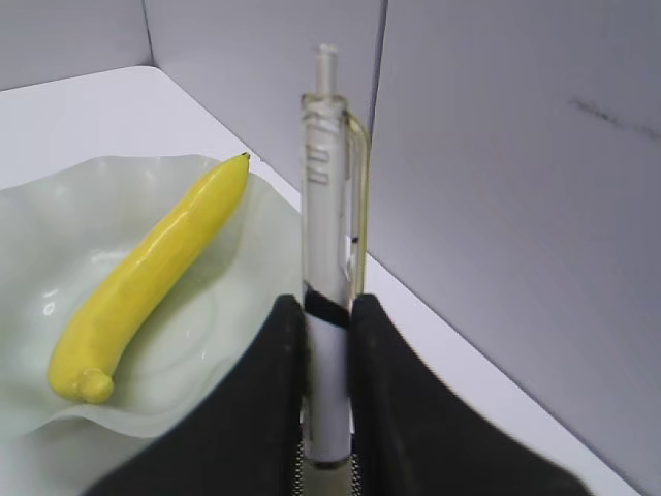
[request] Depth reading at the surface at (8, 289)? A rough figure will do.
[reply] 31 cm.
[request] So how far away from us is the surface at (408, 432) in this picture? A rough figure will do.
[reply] 7 cm.
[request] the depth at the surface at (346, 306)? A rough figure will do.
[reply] 11 cm.
